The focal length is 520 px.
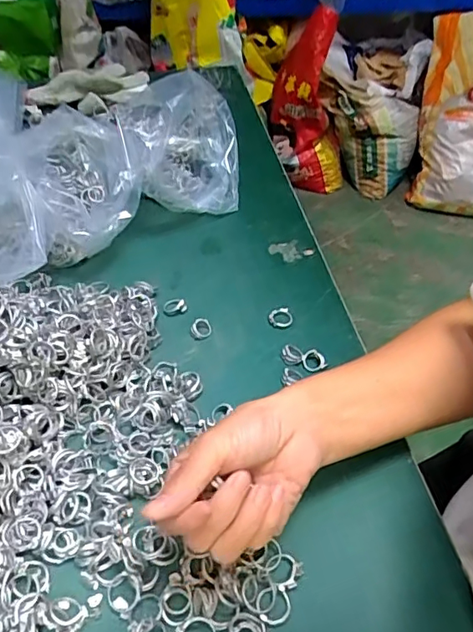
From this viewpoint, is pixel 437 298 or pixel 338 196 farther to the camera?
pixel 338 196

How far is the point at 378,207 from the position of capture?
6.248 feet

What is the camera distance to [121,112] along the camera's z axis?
0.775m

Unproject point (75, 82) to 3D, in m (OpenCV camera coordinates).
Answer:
(-0.224, -0.325, 0.730)

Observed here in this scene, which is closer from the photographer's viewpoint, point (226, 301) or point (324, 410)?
point (324, 410)

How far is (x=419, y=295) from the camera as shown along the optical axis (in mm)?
1639

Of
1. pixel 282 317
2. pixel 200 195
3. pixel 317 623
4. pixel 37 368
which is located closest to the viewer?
pixel 317 623

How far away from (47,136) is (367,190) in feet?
4.949

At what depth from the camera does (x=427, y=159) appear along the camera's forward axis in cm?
179.7

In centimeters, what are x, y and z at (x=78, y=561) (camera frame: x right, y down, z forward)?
(-10.0, 15.6, 33.3)

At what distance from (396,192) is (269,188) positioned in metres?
1.440

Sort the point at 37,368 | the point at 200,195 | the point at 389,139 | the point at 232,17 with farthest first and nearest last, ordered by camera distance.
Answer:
1. the point at 389,139
2. the point at 232,17
3. the point at 200,195
4. the point at 37,368

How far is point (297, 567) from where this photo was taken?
1.078ft

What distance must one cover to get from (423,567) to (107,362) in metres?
0.261

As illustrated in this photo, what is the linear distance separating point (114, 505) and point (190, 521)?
0.098 metres

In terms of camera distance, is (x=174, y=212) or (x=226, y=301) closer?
(x=226, y=301)

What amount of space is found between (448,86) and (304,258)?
152.4cm

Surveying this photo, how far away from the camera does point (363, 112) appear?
5.893 feet

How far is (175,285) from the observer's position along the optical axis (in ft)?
1.662

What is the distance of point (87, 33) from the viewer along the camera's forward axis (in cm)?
143.5

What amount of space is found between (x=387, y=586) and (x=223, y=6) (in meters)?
1.650

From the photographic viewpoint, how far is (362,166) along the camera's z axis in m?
1.902

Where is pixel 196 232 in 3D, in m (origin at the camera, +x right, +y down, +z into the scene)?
(-0.043, -0.091, 0.572)
